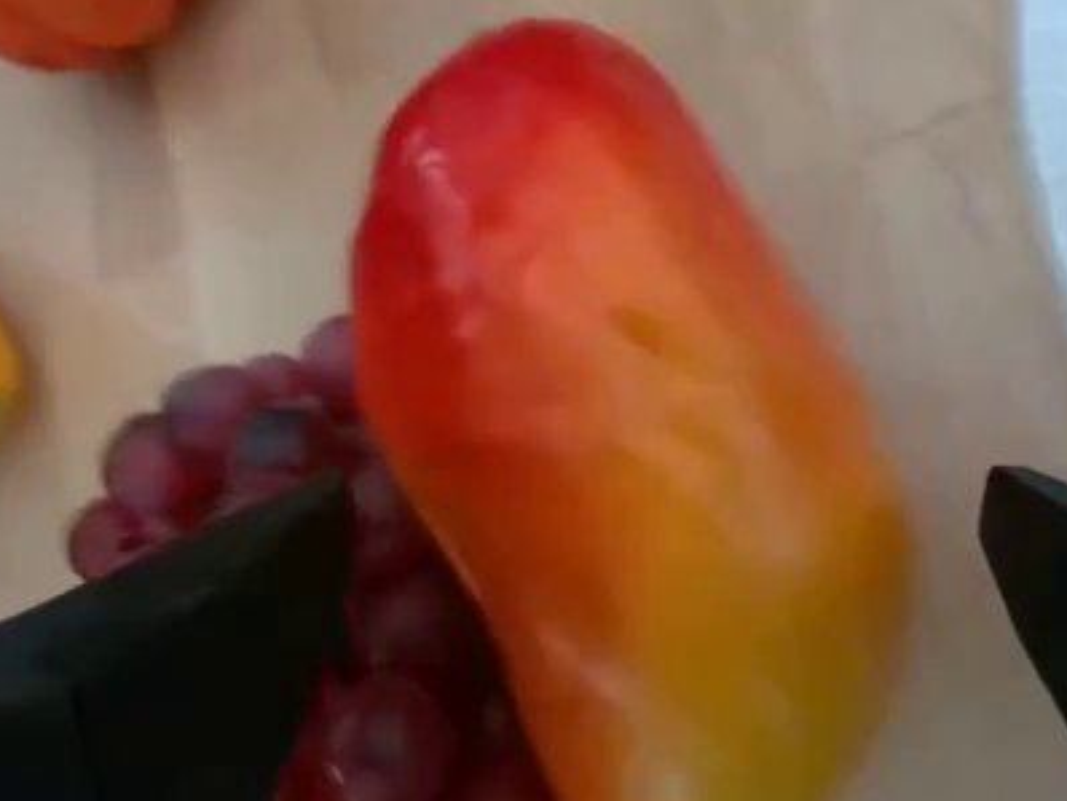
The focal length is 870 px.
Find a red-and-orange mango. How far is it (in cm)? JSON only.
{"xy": [617, 413], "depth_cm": 9.5}
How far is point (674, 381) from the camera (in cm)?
9.5
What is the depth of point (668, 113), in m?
0.116
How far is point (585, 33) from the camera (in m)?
0.120
